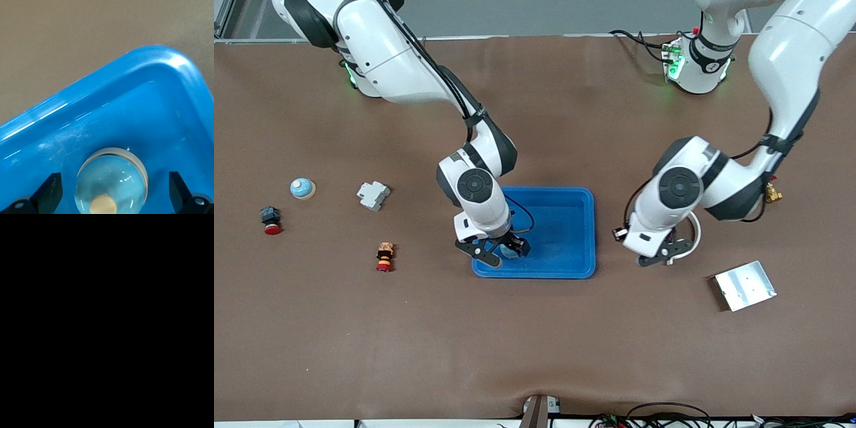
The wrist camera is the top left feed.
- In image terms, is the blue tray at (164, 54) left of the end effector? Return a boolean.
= False
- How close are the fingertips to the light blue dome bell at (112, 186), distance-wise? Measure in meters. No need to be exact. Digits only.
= 0.03
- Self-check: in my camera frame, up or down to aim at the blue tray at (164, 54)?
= up
